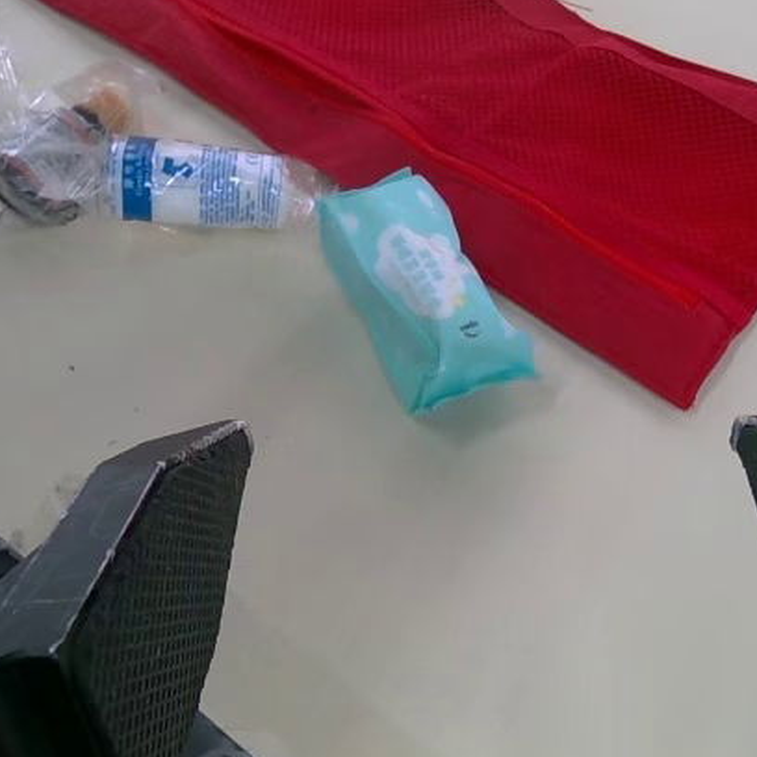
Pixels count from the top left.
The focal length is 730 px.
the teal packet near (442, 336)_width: 4 cm
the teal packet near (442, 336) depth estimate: 23 cm
